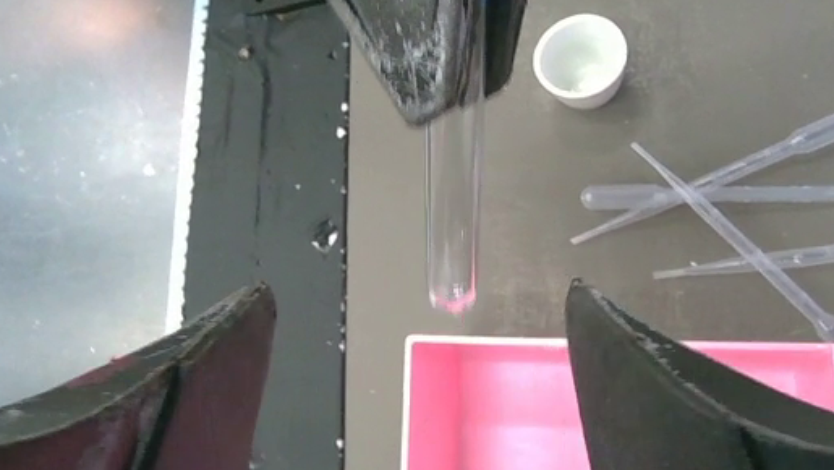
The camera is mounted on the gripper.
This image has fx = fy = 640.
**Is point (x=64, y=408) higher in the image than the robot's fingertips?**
No.

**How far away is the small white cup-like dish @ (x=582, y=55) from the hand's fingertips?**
It's 23.1 cm.

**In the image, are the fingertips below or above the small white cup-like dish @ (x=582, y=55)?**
In the image, the fingertips are below the small white cup-like dish @ (x=582, y=55).

